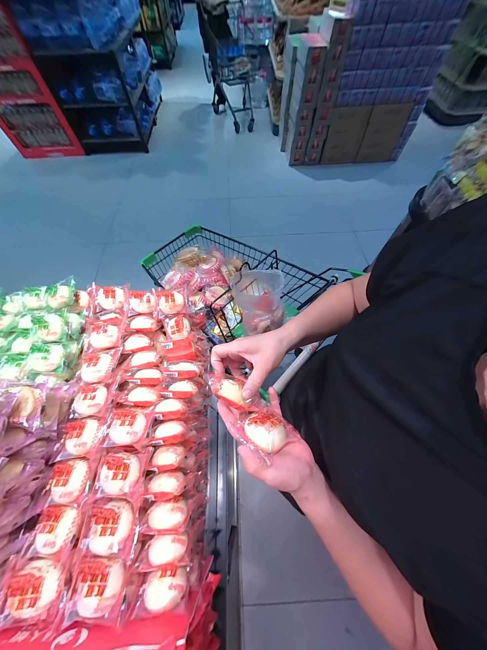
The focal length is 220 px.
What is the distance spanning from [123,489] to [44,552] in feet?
0.382

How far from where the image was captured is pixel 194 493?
0.399 m

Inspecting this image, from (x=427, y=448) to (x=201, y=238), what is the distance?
1.151m

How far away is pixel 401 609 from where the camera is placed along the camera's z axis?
0.262 m

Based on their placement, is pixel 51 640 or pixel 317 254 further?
pixel 317 254

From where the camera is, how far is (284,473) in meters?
0.281

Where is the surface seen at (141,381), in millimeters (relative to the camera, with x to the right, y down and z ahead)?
(-207, 115, 445)

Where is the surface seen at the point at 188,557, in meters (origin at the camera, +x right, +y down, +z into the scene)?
(-0.082, 0.344, 0.324)

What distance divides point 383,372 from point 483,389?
0.263ft

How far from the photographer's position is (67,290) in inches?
19.71

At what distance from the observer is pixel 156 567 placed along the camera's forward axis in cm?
31.8

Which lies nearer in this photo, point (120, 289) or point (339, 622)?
point (120, 289)

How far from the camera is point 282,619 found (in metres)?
1.076

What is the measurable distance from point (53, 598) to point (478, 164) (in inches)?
68.30

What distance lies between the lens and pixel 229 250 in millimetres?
1067

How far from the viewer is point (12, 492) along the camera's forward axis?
0.991ft

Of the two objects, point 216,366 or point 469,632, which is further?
point 216,366

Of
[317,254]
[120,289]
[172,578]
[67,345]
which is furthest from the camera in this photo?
[317,254]

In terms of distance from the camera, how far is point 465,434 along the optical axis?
0.169m

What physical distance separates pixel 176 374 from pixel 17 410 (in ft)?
0.762

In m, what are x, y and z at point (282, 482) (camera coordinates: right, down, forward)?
(0.049, 0.197, 0.274)

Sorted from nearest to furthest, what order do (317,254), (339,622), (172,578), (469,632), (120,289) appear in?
(469,632) < (172,578) < (120,289) < (339,622) < (317,254)

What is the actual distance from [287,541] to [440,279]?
1.522 m
